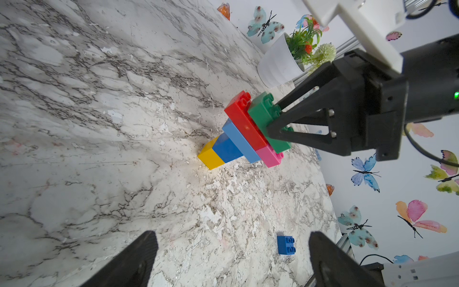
Quick check: is the hand left or right of the green brick at <263, 113> in the frame? Answer in JSON.
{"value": "left"}
Does forward motion of 17 centimeters put the gripper's fingertips on the far side of the point level with the red block at <236, 109>? Answer in JSON.
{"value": true}
